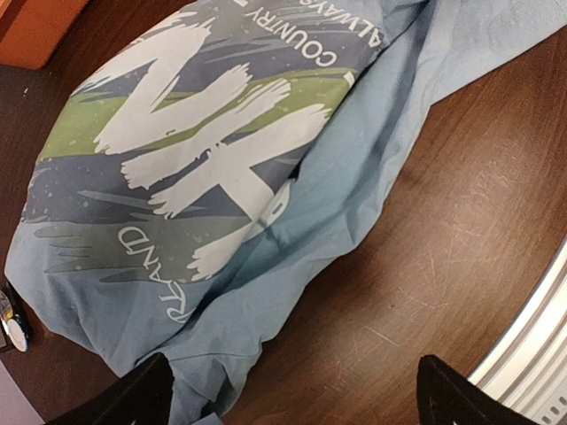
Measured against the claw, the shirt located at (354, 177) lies right.
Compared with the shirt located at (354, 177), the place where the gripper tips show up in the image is lower.
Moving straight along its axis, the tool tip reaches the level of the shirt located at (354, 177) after 4 inches.
